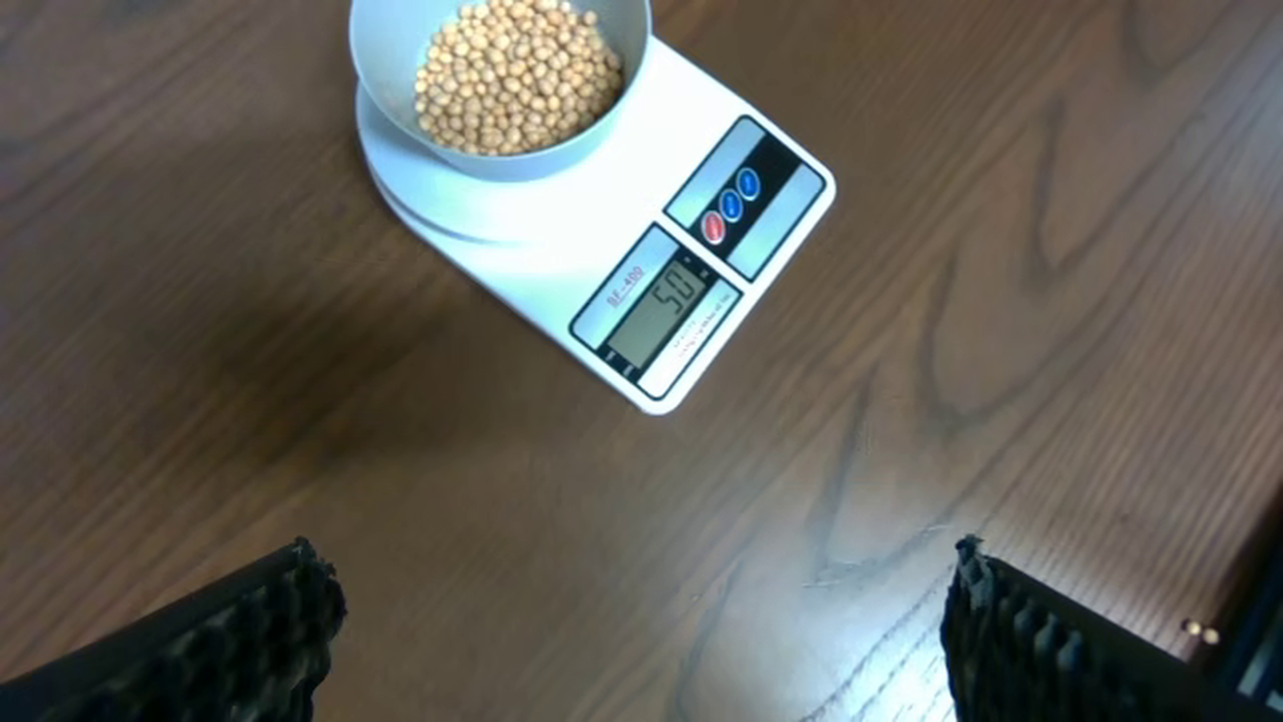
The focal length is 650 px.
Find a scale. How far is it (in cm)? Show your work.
Position in the image: (630, 249)
Edges: (487, 287), (670, 51)
Size in the image = sqrt((670 - 487)^2 + (287 - 51)^2) = 299 px
Real size ≈ 15.1 cm
Distance = focal length * real size / size in the image = 650 * 15.1 / 299 = 32.8 cm
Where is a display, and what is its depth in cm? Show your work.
Position in the image: (666, 303)
Edges: (624, 356), (690, 273)
Size in the image = sqrt((690 - 624)^2 + (356 - 273)^2) = 106 px
Real size ≈ 5.1 cm
Distance = focal length * real size / size in the image = 650 * 5.1 / 106 = 31.3 cm
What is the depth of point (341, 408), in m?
0.309
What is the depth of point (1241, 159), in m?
0.354
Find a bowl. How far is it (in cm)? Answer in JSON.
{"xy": [385, 71], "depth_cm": 26.9}
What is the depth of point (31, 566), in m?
0.290
